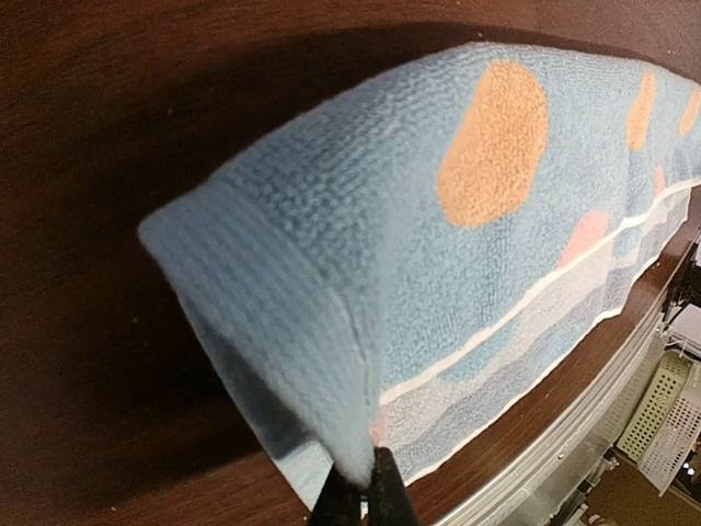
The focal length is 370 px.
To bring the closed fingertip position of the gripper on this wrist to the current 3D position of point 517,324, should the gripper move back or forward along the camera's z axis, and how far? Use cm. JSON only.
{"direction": "forward", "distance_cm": 4.4}

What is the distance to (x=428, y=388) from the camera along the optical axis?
0.120 meters

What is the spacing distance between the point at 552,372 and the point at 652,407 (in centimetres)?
75.9

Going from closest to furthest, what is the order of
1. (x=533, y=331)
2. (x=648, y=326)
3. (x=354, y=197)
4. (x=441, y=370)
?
1. (x=354, y=197)
2. (x=441, y=370)
3. (x=533, y=331)
4. (x=648, y=326)

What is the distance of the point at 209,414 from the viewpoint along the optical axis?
0.271 ft

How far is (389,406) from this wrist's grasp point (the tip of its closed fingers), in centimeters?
2.3

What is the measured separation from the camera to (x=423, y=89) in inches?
2.53

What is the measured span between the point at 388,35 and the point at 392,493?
0.102m

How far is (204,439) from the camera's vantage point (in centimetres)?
8.4

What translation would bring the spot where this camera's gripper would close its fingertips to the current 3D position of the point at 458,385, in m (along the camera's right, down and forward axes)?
(0.036, -0.011, 0.039)

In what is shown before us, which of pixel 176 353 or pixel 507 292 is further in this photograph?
pixel 507 292

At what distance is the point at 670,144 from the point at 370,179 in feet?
0.887

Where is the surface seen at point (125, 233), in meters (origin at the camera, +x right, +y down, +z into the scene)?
(-0.044, -0.008, 0.059)

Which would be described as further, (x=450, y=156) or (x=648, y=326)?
(x=648, y=326)

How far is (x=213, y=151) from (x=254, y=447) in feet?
0.258

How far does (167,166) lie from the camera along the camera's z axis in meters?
0.059

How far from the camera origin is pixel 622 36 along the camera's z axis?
12.9cm

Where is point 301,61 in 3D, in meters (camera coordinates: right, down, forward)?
(-0.012, -0.043, 0.065)

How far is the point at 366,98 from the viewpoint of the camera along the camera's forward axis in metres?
0.061

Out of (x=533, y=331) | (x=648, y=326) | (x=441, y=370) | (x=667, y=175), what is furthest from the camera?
(x=648, y=326)

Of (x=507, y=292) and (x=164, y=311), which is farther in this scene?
(x=507, y=292)

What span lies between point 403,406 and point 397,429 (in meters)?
0.011

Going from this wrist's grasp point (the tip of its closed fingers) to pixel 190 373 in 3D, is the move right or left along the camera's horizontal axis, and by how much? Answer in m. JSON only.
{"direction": "left", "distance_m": 0.040}

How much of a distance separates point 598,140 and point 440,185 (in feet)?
0.297

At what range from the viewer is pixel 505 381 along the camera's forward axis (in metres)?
0.156

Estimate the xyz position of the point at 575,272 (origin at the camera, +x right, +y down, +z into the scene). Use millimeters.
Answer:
(101, -1, 153)

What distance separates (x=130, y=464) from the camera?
7.4 cm
